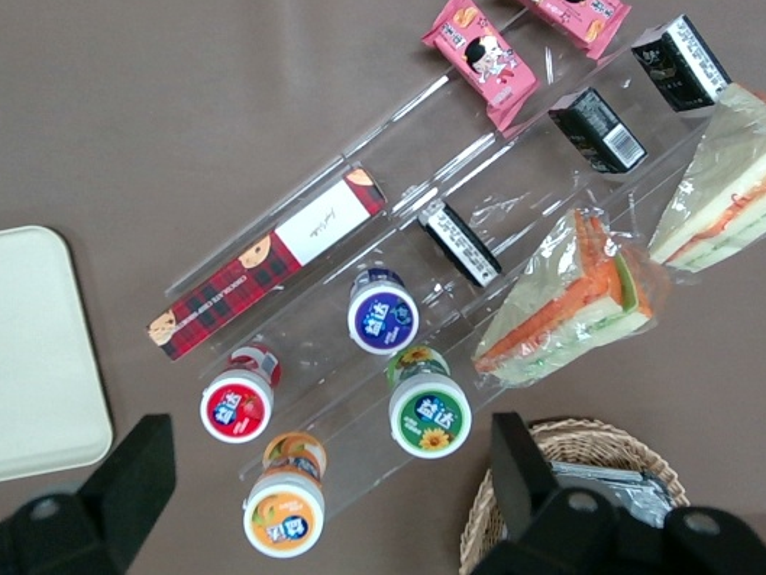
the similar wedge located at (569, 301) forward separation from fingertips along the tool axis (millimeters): 212
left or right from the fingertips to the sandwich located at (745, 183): right
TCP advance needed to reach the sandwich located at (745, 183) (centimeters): 23
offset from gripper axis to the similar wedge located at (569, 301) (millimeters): right: 139 / down: 22
